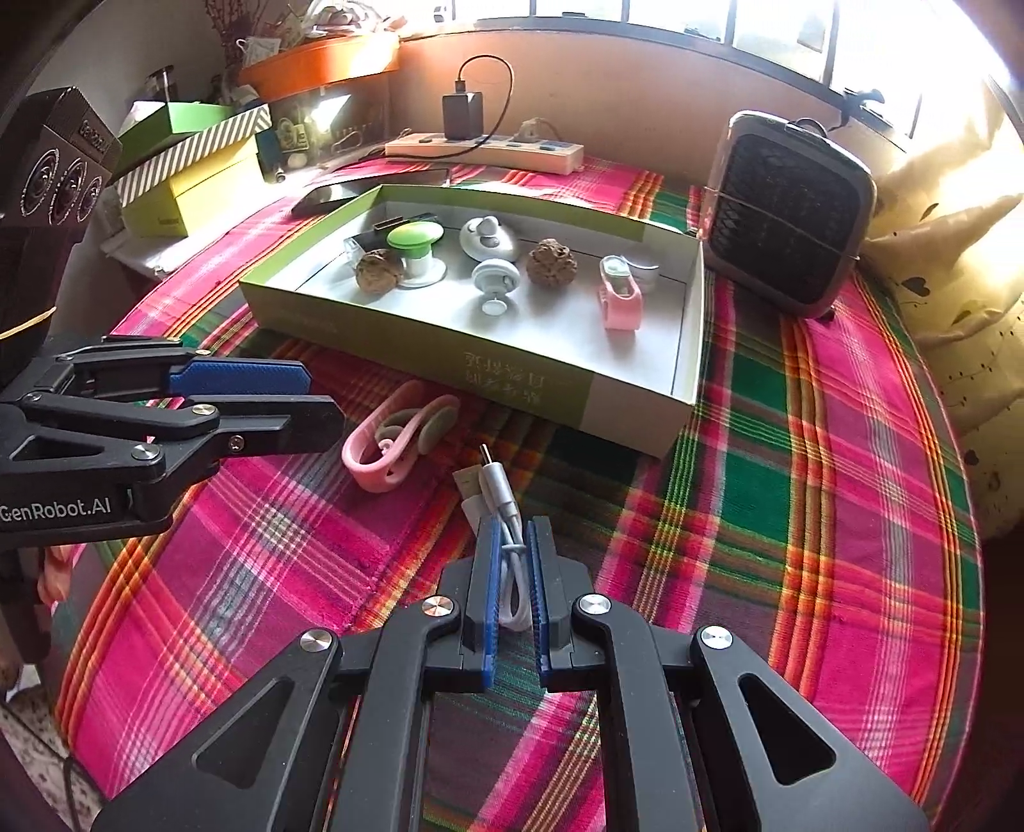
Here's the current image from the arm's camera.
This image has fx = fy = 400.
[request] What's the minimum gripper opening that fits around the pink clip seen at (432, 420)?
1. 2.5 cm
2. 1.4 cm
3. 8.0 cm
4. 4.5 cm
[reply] 1
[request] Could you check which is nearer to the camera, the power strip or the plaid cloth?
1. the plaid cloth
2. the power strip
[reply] 1
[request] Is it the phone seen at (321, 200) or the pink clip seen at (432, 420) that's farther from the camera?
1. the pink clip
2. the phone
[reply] 2
